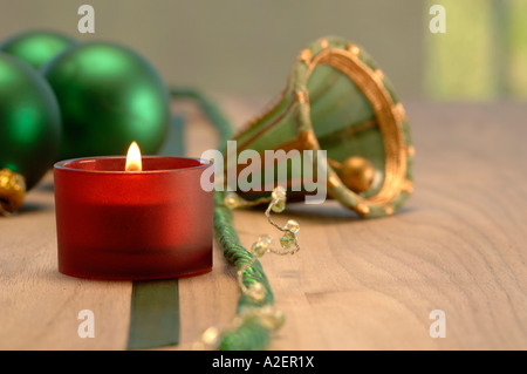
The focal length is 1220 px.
The distance from the camera to the red glass cup at (132, 218) is 15.3 in.
Relative to the camera, the gold bell ornament at (330, 127) is deeper than the surface at (419, 290) by 6.1 in.
Looking through the camera, the green christmas bauble at (108, 101) is about 21.6 in away.
